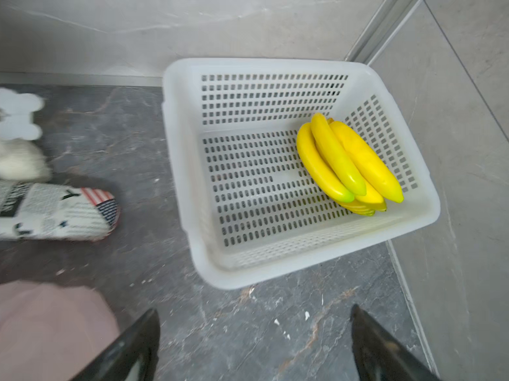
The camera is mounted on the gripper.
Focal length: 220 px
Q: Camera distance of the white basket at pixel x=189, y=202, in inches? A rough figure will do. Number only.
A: 9
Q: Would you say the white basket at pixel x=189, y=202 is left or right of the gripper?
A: left
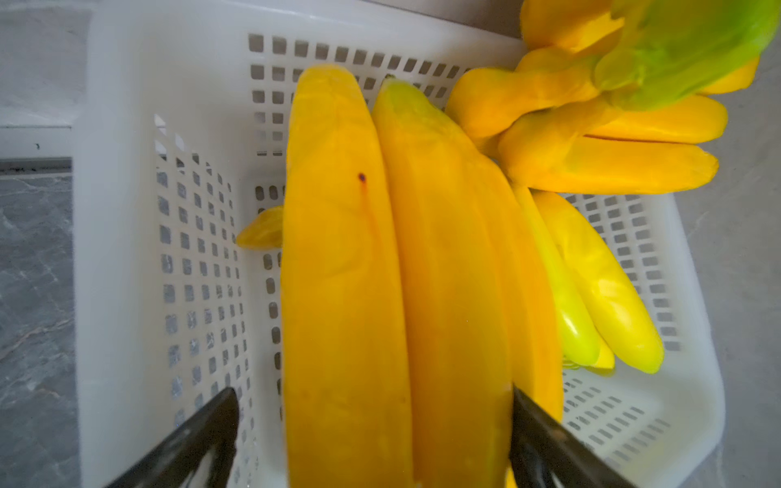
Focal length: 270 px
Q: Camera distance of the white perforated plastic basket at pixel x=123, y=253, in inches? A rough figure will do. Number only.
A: 3
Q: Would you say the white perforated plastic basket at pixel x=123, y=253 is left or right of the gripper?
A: left
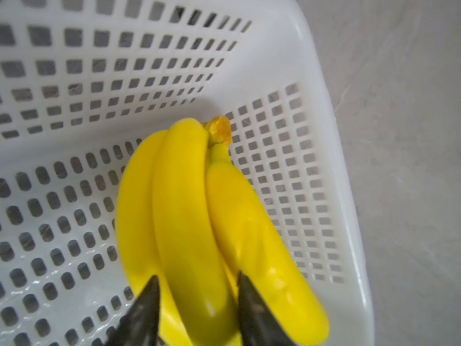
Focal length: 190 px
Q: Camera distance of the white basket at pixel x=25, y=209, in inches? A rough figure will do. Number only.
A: 4
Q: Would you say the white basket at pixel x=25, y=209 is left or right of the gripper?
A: left
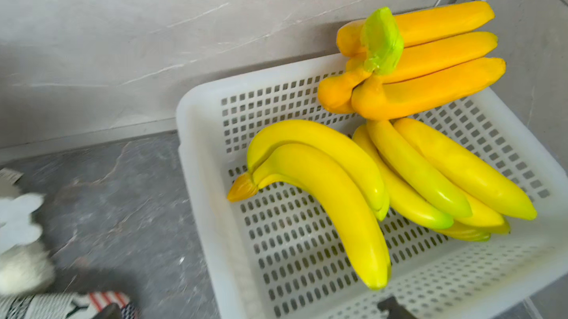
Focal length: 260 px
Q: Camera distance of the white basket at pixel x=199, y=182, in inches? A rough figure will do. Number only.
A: 9
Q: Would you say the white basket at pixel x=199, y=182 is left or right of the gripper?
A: left
